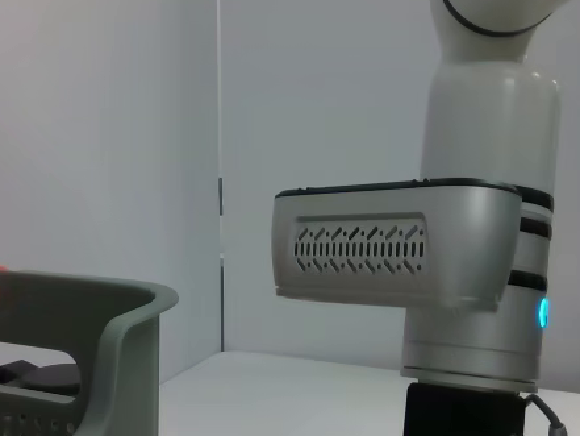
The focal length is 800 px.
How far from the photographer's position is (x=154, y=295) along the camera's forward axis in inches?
13.31

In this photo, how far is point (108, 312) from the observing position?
0.366 metres

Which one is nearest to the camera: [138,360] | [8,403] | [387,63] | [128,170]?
[138,360]

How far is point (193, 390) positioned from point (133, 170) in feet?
0.735

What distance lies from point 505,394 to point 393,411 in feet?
1.332

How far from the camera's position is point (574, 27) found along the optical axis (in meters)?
0.805

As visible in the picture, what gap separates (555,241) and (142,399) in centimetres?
60.9

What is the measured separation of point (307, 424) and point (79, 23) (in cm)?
39.5

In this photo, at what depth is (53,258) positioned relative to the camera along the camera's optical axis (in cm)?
64.6

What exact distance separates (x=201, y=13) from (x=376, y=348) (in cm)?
41.2

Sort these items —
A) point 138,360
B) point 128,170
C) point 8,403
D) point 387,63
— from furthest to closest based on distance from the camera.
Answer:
point 387,63
point 128,170
point 8,403
point 138,360

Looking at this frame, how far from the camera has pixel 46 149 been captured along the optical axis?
63.8 cm

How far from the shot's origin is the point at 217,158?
92.0cm

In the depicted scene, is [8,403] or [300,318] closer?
[8,403]

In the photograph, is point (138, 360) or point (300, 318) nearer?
point (138, 360)

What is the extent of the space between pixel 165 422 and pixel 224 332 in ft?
0.808

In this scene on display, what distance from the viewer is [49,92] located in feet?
2.103

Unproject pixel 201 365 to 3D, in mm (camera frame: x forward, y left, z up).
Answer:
(869, 96, -162)

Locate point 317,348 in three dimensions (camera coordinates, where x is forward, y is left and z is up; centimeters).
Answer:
(90.4, -3.1, -14.8)

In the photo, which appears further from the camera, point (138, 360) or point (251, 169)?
point (251, 169)

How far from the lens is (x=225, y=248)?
36.57 inches

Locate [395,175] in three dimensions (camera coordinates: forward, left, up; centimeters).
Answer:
(86.5, -11.1, 4.4)

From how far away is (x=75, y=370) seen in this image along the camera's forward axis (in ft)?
1.489
